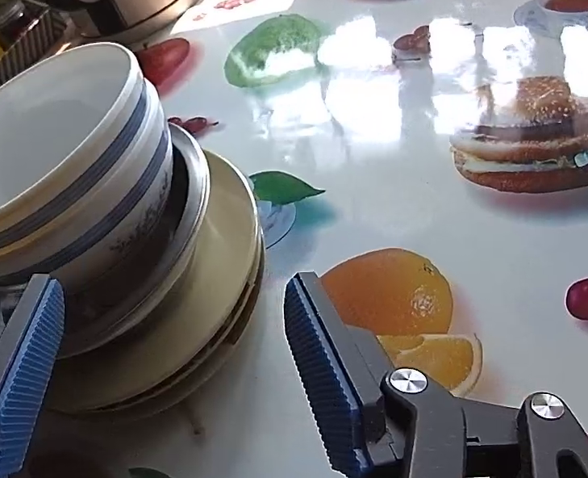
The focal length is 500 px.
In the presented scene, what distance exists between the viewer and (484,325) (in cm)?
18.5

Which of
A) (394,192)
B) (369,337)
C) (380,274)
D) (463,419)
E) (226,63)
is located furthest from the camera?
(226,63)

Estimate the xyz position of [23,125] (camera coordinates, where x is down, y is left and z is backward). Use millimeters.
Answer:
(-47, 116, -187)

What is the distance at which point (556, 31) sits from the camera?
0.876 feet

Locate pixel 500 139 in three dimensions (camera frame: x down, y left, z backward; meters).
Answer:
(-0.045, -0.107, -0.235)

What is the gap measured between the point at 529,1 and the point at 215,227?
267mm

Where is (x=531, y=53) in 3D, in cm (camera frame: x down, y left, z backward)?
(-10.1, -15.0, -26.2)

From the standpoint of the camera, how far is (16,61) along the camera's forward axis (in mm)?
467

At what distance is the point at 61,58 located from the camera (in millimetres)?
191

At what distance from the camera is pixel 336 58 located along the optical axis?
1.032 feet

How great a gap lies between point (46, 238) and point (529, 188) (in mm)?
202

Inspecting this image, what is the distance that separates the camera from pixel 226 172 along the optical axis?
228 millimetres

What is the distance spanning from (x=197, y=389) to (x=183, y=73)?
250 mm

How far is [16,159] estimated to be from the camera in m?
0.183

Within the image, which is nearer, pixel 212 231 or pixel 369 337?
pixel 369 337

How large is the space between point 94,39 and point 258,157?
0.276 meters

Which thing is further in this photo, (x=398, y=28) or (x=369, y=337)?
(x=398, y=28)

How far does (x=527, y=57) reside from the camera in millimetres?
261

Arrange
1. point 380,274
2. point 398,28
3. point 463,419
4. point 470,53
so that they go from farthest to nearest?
1. point 398,28
2. point 470,53
3. point 380,274
4. point 463,419

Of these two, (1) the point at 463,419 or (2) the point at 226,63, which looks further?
(2) the point at 226,63

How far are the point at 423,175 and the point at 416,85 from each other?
0.069m

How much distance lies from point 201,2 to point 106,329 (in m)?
0.381

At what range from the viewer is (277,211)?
0.250 metres
